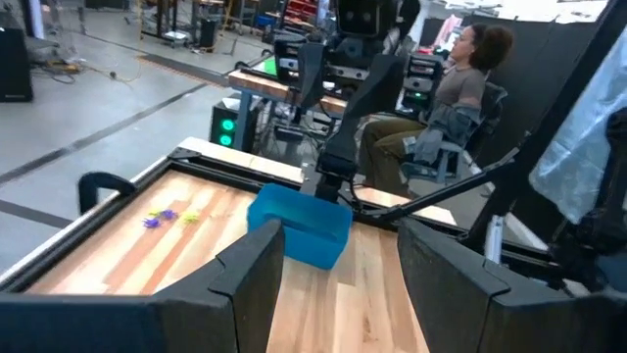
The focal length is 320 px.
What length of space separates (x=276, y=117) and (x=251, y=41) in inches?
127.82

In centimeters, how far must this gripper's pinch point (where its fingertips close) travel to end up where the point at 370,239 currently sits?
59.9

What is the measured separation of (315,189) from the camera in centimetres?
72.9

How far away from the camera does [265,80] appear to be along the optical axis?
1716mm

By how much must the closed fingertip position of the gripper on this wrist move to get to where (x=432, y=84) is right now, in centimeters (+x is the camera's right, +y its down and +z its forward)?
(11.0, -11.6, 21.5)

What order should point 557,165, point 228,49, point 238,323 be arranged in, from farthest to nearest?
1. point 228,49
2. point 557,165
3. point 238,323

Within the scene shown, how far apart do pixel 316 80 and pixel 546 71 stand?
3.410 m

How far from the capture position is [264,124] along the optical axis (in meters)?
2.563

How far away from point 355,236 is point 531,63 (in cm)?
337.7

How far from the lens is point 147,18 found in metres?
5.301

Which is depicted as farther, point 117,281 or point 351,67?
point 117,281

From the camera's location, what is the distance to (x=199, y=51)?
5.268 metres

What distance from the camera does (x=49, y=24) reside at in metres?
3.714

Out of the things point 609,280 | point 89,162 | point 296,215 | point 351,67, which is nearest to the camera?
point 351,67

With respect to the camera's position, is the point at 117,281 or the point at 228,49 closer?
the point at 117,281

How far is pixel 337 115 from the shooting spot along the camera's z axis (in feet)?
5.292

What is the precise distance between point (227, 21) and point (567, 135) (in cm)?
497.2

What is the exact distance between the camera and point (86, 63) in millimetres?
3726

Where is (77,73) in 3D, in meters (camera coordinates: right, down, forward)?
(-2.564, -1.144, 3.388)

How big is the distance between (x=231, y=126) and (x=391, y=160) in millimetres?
1087

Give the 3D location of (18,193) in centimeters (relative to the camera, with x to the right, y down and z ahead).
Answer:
(-161.0, 7.9, 170.0)

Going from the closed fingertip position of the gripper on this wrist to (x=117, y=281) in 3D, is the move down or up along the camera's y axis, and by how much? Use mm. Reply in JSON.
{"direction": "down", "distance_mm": 127}

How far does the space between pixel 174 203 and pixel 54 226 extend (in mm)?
1403

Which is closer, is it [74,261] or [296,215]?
[74,261]

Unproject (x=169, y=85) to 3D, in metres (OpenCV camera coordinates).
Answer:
(-1.732, -1.111, 3.759)

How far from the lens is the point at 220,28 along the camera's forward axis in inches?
208.51

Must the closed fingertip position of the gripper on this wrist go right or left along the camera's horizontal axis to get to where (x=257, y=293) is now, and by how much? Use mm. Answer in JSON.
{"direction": "left", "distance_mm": 23}
